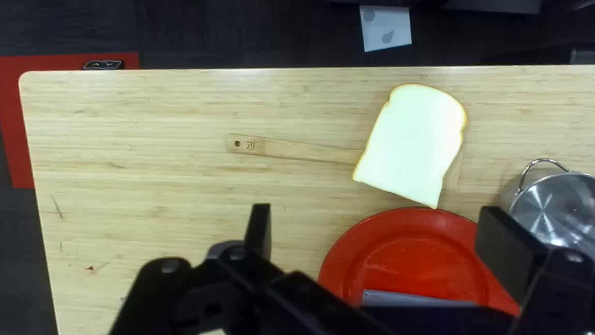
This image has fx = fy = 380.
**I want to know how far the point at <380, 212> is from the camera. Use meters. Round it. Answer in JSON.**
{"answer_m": 0.50}

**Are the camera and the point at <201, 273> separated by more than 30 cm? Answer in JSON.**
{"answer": false}

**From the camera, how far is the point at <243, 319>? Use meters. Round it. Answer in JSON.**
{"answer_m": 0.12}

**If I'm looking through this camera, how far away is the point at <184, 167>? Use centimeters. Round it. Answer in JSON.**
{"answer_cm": 54}

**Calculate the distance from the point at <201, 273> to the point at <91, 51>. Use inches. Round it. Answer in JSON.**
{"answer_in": 63}

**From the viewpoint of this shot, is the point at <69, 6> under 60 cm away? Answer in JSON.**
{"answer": false}

